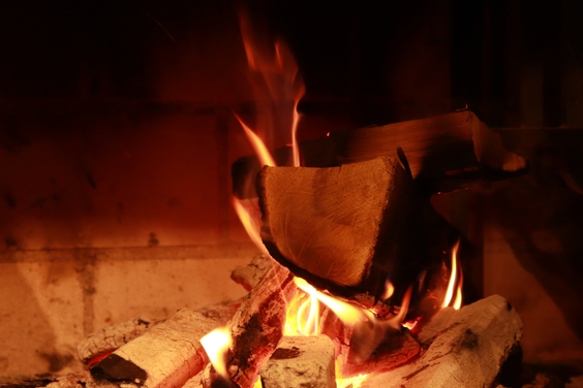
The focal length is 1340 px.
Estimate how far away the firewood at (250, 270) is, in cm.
99.6
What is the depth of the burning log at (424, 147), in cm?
88.3
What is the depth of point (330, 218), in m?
0.854
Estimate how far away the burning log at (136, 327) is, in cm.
97.6
